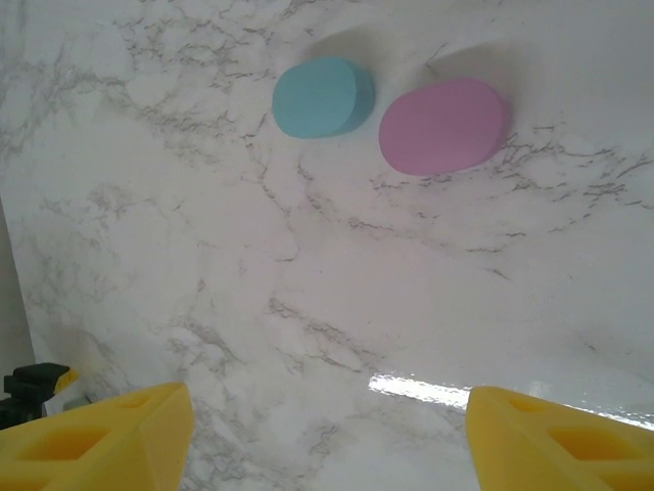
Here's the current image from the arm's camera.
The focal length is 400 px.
1. Moving sideways at a steady speed, the pink-purple case near (444, 125) would exit the picture quickest by heading which way, right or left?
(A) right
(B) left
(A) right
2. Is a rightward sweep from the image centre the one that risks meeting the pink-purple case near (444, 125)?
(A) yes
(B) no
(A) yes
